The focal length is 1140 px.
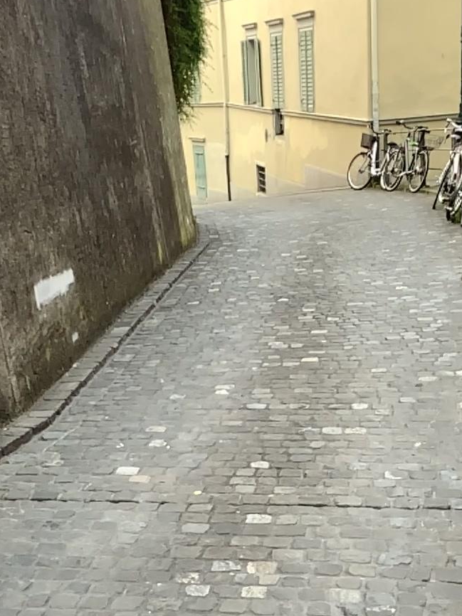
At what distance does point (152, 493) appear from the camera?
4193mm

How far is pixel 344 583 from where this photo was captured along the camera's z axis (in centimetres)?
336

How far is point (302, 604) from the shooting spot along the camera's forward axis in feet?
10.6

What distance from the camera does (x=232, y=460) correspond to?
14.8ft

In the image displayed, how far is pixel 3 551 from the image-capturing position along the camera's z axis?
12.2ft

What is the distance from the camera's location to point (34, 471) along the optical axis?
14.8 ft
